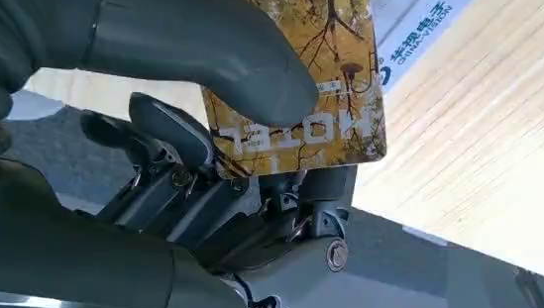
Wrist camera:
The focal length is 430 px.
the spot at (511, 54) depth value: 155 mm
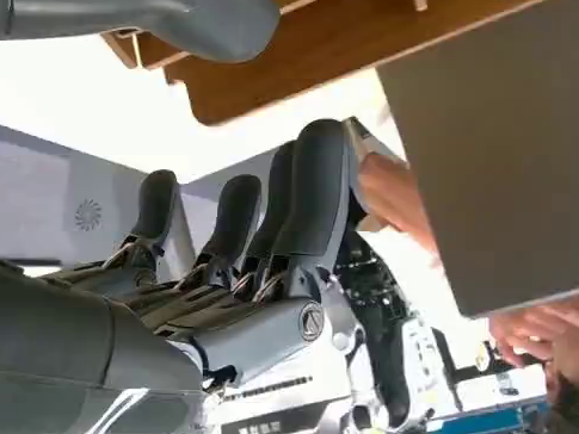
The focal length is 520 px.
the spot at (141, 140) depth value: 545 mm
